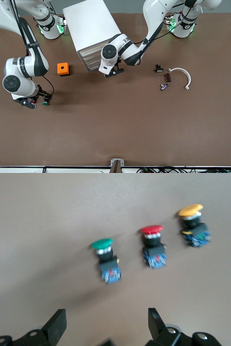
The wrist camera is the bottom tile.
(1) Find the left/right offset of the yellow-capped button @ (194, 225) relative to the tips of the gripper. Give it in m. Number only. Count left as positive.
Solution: -0.159
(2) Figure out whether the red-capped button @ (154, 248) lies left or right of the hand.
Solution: right
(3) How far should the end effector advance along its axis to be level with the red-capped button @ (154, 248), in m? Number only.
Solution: 0.100
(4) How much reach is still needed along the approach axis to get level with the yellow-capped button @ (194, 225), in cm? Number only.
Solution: 11.1
